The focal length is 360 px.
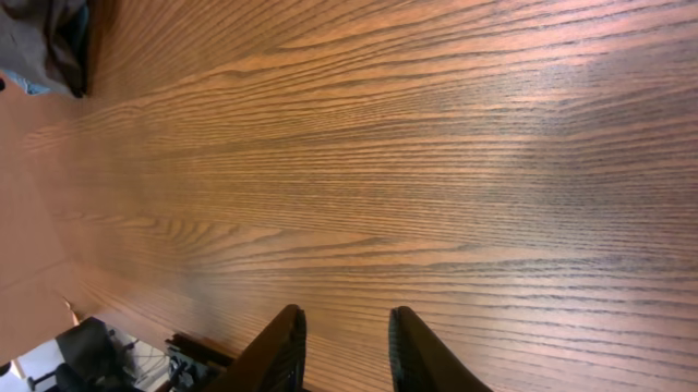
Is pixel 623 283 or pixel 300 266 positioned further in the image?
pixel 300 266

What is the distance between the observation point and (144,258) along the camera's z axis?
22.06 inches

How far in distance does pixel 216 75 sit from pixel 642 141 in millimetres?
332

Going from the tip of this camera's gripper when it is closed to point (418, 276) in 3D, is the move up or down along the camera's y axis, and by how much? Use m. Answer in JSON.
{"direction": "down", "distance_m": 0.029}

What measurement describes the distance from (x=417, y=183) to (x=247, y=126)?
177mm

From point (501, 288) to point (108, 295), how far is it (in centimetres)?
76.4

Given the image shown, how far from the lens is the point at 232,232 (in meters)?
0.402

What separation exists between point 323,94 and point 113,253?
21.89 inches

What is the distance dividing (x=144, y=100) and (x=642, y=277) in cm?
49.6

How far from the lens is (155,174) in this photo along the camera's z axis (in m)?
0.462

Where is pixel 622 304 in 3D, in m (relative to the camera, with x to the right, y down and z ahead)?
(0.162, 0.065, 0.206)

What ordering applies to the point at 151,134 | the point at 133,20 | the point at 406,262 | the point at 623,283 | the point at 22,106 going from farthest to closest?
1. the point at 22,106
2. the point at 151,134
3. the point at 133,20
4. the point at 406,262
5. the point at 623,283

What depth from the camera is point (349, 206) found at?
297 millimetres

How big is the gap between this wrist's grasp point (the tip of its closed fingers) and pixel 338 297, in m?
0.250

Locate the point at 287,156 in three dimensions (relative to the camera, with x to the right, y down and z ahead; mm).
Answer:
(-53, -35, 320)

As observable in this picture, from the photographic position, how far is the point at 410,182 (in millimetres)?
259

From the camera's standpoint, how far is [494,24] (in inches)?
7.86

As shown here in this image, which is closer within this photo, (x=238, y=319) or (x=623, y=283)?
(x=623, y=283)

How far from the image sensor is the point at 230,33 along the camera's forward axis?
0.314m

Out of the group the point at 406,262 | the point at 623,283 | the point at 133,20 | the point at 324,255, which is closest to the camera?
the point at 623,283

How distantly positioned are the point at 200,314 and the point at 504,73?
0.492m

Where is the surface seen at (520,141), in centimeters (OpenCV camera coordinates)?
(10.4, -3.2, 21.0)

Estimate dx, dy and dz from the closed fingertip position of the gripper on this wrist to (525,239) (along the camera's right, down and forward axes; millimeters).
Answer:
(115, -6, 131)

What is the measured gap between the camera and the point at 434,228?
0.851 feet

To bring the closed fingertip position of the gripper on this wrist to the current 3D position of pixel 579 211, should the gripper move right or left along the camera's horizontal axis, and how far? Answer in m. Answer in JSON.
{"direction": "right", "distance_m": 0.136}

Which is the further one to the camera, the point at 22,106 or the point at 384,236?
the point at 22,106

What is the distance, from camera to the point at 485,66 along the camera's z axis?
209 mm
